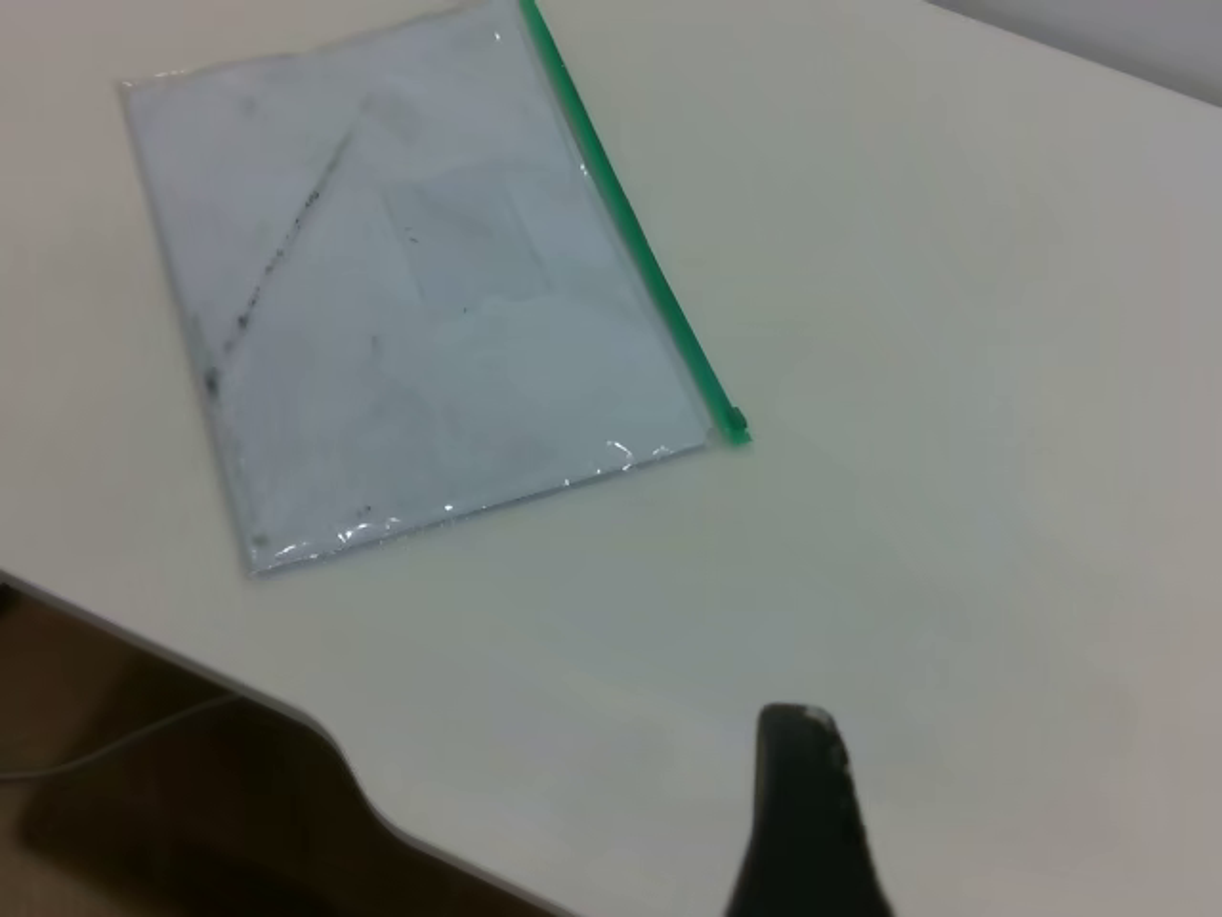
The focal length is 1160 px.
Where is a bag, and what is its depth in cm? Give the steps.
Position in the image: (421, 287)
Endpoints: (183, 334), (614, 218)
Apparent size = sqrt((614 - 183)**2 + (334 - 218)**2) = 446 px
Actual size ~ 22.6 cm
Distance from the camera = focal length * actual size / apparent size = 1160 * 22.6 / 446 = 58.8 cm
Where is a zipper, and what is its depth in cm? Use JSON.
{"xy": [631, 249], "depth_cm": 60.9}
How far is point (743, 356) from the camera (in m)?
0.58
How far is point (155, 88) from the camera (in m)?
0.64
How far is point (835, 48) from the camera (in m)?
0.71
